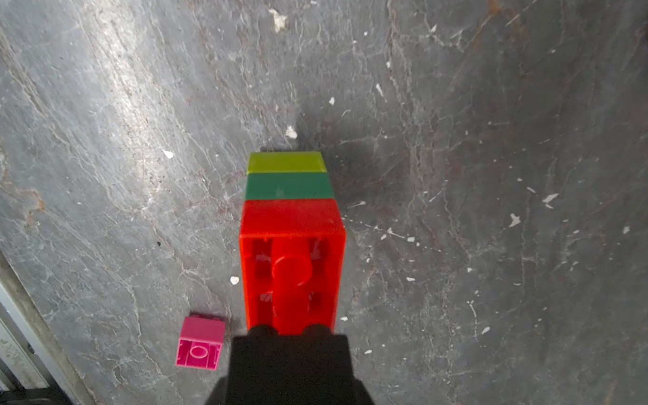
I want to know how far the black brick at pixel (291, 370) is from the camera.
7.9 cm
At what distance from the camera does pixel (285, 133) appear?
17.8 cm
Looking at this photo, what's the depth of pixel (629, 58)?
18.7 cm
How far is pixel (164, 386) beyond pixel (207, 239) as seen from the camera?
7.2 cm
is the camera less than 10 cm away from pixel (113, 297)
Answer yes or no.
no
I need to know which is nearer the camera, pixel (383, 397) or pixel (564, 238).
pixel (564, 238)
